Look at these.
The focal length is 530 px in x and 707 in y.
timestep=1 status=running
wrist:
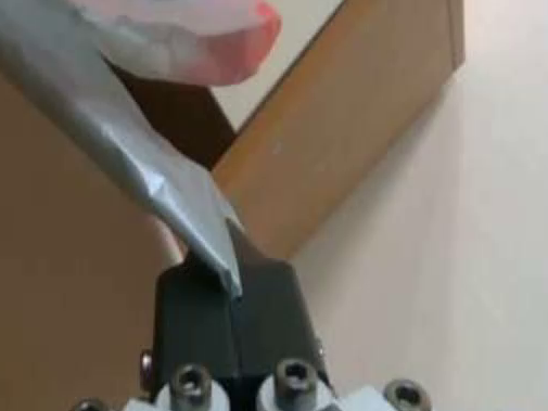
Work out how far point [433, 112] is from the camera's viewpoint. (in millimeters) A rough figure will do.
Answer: 636 mm.
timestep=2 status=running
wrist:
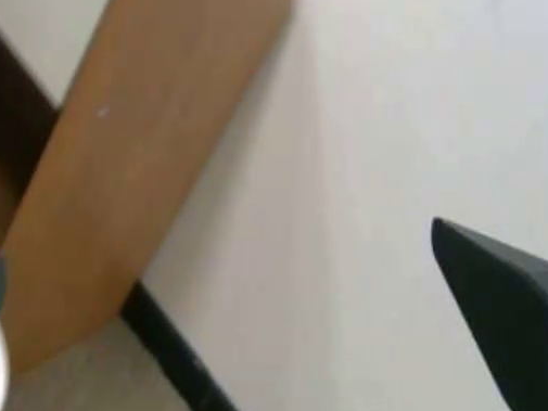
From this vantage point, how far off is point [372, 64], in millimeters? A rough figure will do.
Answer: The camera is 644 mm from point [372, 64].
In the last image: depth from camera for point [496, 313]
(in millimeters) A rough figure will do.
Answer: Depth: 111 mm.
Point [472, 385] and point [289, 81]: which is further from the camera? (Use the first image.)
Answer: The farther one is point [472, 385].
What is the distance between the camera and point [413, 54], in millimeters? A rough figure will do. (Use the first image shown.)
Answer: That's 458 mm.
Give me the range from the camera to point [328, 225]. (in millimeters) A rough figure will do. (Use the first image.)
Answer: 677 mm.
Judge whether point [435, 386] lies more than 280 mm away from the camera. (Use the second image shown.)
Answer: Yep
